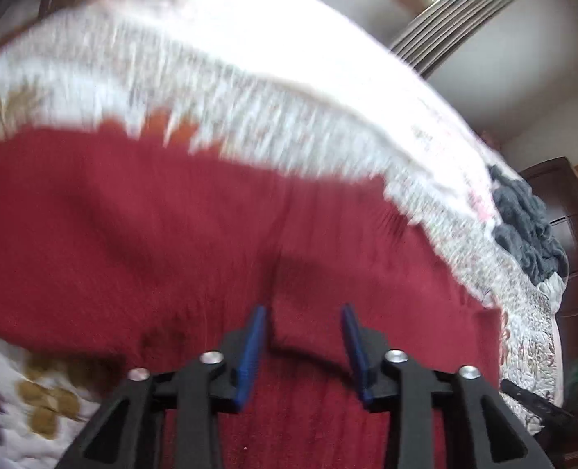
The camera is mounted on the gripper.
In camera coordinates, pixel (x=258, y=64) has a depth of 34.7 cm.
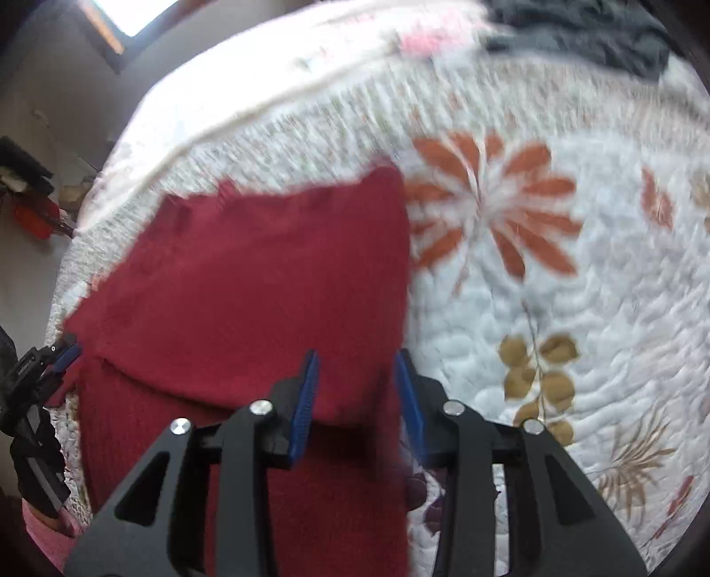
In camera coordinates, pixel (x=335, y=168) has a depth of 25.5 cm.
